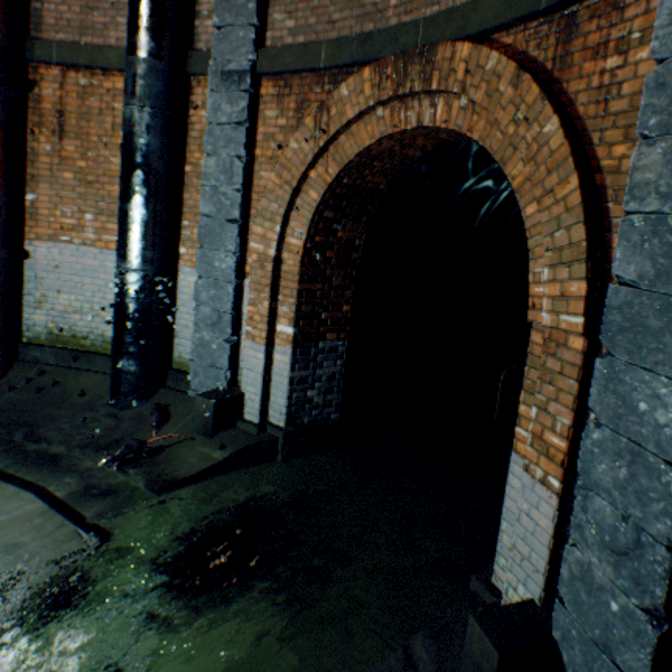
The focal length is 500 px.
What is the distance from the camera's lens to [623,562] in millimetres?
2510

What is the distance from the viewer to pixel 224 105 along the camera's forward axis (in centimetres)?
612

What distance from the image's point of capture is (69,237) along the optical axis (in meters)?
7.59

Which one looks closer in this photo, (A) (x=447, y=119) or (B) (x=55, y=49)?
(A) (x=447, y=119)

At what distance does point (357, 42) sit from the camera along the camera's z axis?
4.90 meters

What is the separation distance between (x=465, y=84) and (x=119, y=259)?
488 centimetres

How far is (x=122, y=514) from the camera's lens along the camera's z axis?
530 cm

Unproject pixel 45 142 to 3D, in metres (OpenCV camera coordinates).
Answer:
(-4.02, -2.77, 7.35)

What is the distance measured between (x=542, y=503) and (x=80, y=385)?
6.51m

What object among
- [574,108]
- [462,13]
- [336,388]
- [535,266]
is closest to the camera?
[574,108]

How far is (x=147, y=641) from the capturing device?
4151 mm

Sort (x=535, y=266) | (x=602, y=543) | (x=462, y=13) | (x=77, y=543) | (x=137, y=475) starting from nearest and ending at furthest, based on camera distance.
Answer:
1. (x=602, y=543)
2. (x=535, y=266)
3. (x=462, y=13)
4. (x=77, y=543)
5. (x=137, y=475)

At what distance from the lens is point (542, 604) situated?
129 inches

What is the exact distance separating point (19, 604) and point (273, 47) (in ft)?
19.4

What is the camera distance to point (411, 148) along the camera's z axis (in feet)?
17.2

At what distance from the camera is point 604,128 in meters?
2.82

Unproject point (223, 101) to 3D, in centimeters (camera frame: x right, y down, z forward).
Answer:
(-136, -291, 612)

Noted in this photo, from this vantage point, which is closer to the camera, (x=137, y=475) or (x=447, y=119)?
(x=447, y=119)

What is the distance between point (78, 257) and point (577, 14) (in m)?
7.09

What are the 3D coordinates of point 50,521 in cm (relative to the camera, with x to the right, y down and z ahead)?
(-256, 166, 511)

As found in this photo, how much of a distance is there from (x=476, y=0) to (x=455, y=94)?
2.37ft

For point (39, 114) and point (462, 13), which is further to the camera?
point (39, 114)

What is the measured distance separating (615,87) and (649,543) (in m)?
2.56
